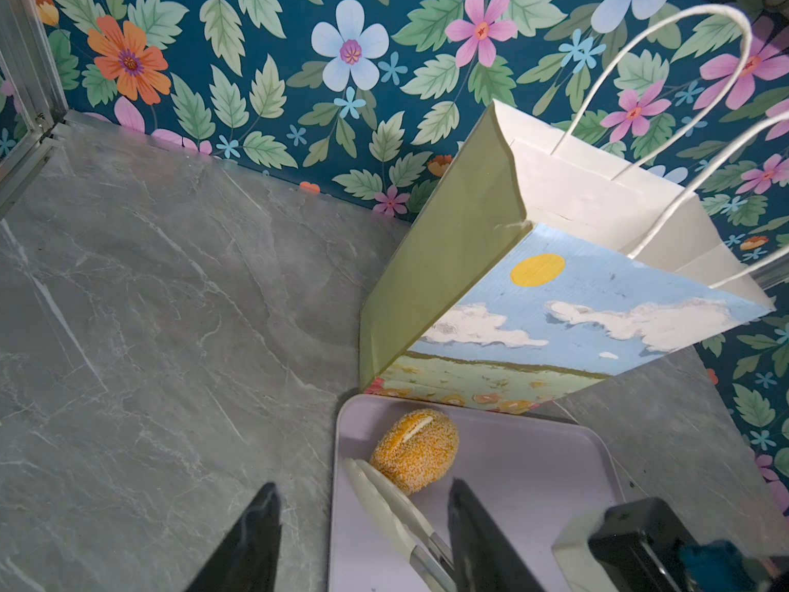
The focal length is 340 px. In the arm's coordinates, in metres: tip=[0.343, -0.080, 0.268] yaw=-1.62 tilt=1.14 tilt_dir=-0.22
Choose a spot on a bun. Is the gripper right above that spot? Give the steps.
Bun: at (415, 450)
Going straight down, the gripper lands at: (252, 556)
Gap right in the picture ≈ 0.126 m
Gap up in the picture ≈ 0.075 m
Picture right, in the arm's axes = (cos(yaw), sin(yaw)) = (cos(-1.62), sin(-1.62)) = (-0.049, -0.999)
Picture up, in the arm's axes = (-sin(yaw), cos(yaw)) = (0.999, -0.049)
Move = gap right × picture right + gap up × picture up = 0.126 × (-0.049, -0.999) + 0.075 × (0.999, -0.049) = (0.069, -0.130) m
Goal = tip + move = (0.343, -0.080) + (0.069, -0.130) = (0.412, -0.210) m
Length of the move = √(0.069² + (-0.130)²) = 0.147 m
Lined up (within 0.02 m)? 0.147 ≥ 0.02, so no
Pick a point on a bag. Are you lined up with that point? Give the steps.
Bag: at (560, 291)
Going straight down, the gripper lands at: (252, 556)
Gap right in the picture ≈ 0.141 m
Gap up in the picture ≈ 0.121 m
Picture right, in the arm's axes = (cos(yaw), sin(yaw)) = (cos(-1.62), sin(-1.62)) = (-0.049, -0.999)
Picture up, in the arm's axes = (-sin(yaw), cos(yaw)) = (0.999, -0.049)
Move = gap right × picture right + gap up × picture up = 0.141 × (-0.049, -0.999) + 0.121 × (0.999, -0.049) = (0.114, -0.147) m
Goal = tip + move = (0.343, -0.080) + (0.114, -0.147) = (0.457, -0.227) m
Length of the move = √(0.114² + (-0.147)²) = 0.186 m
Lined up (within 0.02 m)? 0.186 ≥ 0.02, so no
